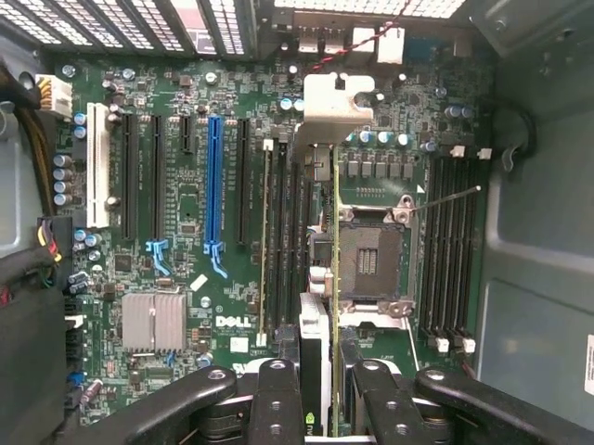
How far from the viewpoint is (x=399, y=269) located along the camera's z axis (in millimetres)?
279

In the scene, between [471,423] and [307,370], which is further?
[307,370]

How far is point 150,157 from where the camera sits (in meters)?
0.263

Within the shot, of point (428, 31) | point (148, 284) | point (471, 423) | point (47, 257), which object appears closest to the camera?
point (471, 423)

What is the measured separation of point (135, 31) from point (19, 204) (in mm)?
135

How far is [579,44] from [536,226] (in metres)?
0.105

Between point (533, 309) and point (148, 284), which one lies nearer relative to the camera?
point (533, 309)

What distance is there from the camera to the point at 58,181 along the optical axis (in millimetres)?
259

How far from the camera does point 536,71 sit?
231 mm

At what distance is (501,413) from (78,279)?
0.887 ft

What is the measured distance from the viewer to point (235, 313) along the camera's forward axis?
0.276 meters

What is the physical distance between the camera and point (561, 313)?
20.7 centimetres

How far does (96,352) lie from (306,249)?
0.579 feet

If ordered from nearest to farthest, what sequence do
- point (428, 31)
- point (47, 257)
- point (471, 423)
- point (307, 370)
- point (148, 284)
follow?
1. point (471, 423)
2. point (307, 370)
3. point (47, 257)
4. point (428, 31)
5. point (148, 284)

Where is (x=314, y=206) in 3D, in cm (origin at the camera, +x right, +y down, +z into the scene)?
(1.3, -1.5, 27.1)

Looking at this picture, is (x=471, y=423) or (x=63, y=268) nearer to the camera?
(x=471, y=423)

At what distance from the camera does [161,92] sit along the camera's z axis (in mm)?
262

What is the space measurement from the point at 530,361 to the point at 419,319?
0.077m

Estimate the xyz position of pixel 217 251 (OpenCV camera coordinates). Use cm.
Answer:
(-5.6, 1.8, 26.0)

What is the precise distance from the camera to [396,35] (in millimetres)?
239

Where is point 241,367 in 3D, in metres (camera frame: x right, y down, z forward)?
(-0.041, 0.108, 0.279)

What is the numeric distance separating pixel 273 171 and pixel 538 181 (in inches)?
6.95

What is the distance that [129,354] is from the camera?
0.897ft
